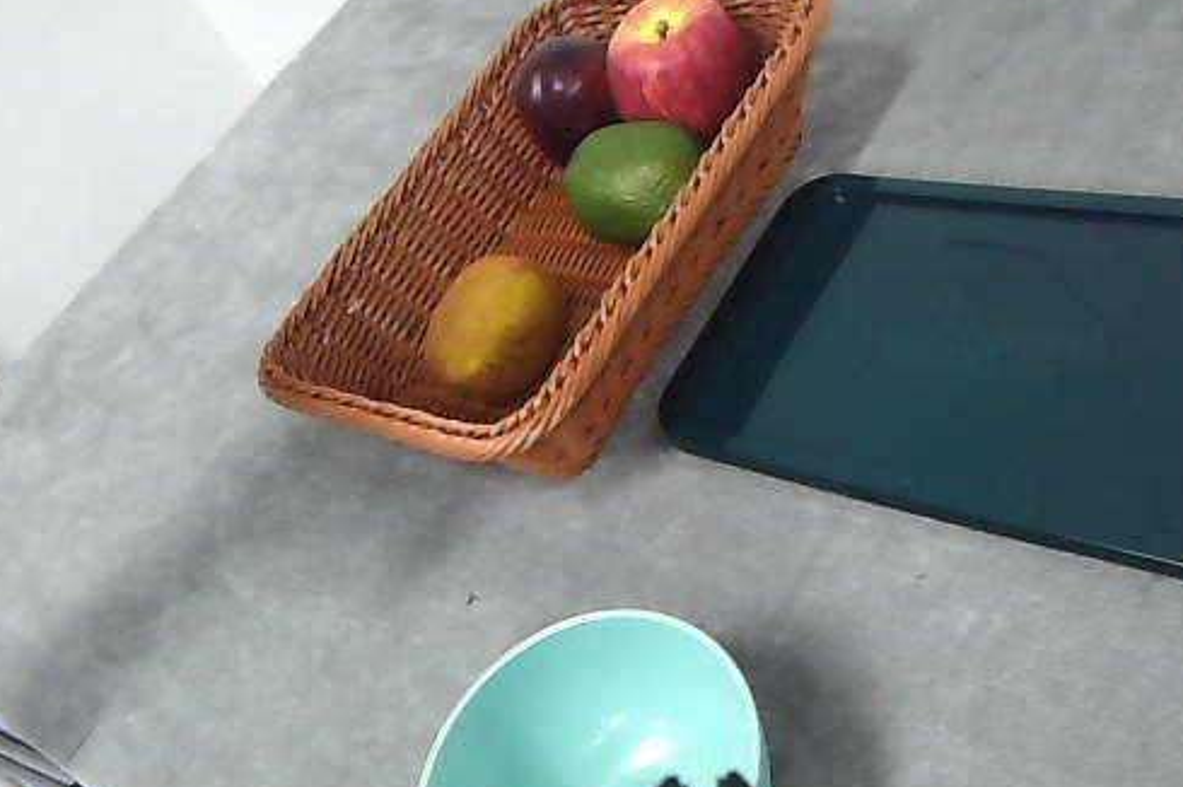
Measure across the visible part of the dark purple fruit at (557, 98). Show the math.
Actual size ≈ 5.4 cm
Edges: (525, 125), (605, 59)
Size in the image = √((605 - 525)² + (125 - 59)²) = 104 px
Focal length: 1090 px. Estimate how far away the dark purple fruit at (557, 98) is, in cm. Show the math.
Distance = focal length × actual size / size in the image = 1090 × 5.4 / 104 = 56.6 cm
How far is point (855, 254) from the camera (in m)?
0.494
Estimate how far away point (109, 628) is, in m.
0.557
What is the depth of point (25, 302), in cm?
134.5
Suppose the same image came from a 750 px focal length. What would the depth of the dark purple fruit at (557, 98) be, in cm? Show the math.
Distance = focal length × actual size / size in the image = 750 × 5.4 / 104 = 38.9 cm
